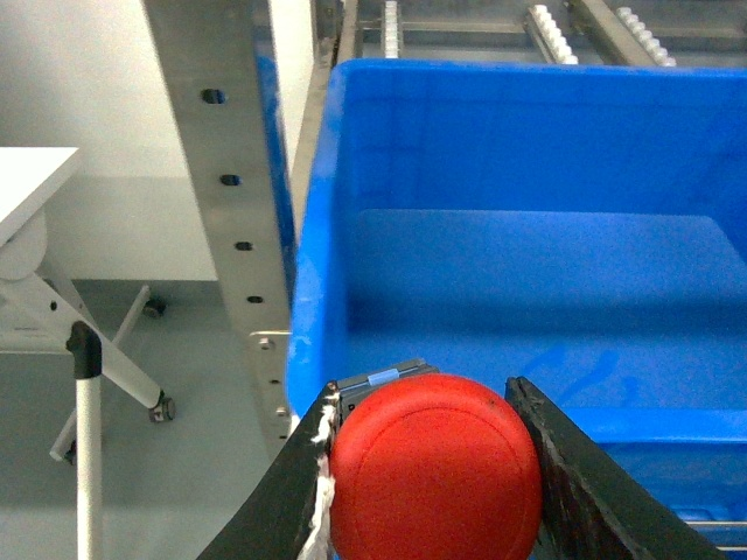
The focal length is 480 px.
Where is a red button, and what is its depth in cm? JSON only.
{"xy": [433, 478], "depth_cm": 7.5}
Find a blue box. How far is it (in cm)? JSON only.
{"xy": [524, 270], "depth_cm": 46.6}
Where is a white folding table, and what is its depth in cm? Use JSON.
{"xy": [30, 188], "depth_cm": 67.0}
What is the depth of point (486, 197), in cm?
49.4
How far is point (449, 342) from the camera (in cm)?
41.8
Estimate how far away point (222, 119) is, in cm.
25.5
